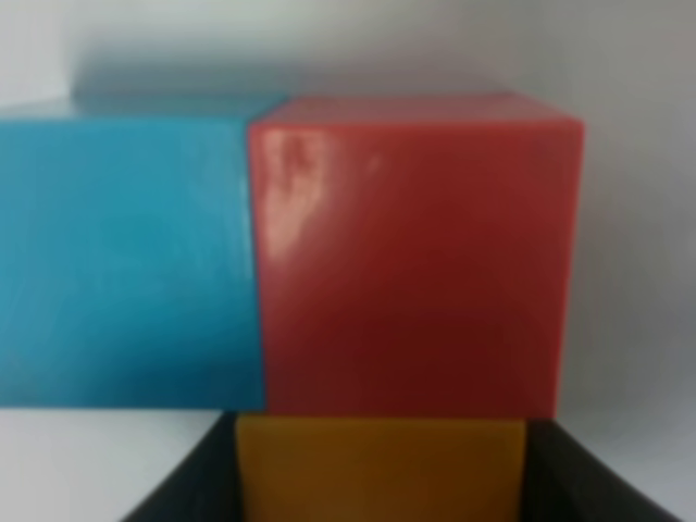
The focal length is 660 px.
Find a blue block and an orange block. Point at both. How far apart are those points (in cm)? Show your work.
Blue block: pixel (125, 262), depth ~ 9.1 cm
Orange block: pixel (381, 469), depth ~ 9.8 cm
Difference in the image plane ~ 4.7 cm
Depth difference = 9.8 - 9.1 = 0.7 cm
Straight-line distance = sqrt(difference in the image plane**2 + depth difference**2) = sqrt(4.7**2 + 0.7**2) = 4.8 cm
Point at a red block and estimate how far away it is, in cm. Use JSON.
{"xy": [413, 256], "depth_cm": 8.7}
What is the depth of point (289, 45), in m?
0.117
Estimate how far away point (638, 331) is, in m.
0.128
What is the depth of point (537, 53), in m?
0.115
